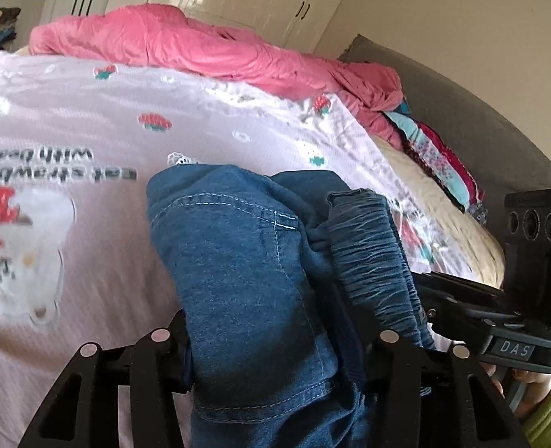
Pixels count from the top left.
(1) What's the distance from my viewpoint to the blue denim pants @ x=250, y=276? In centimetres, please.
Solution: roughly 10.0 cm
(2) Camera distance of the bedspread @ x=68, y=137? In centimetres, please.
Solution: roughly 22.8 cm
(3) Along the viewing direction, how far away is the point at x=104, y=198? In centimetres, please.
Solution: roughly 20.7 cm
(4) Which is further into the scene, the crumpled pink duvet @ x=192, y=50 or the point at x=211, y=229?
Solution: the crumpled pink duvet @ x=192, y=50
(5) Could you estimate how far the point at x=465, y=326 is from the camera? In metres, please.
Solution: roughly 0.090 m
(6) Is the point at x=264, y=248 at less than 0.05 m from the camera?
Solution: no
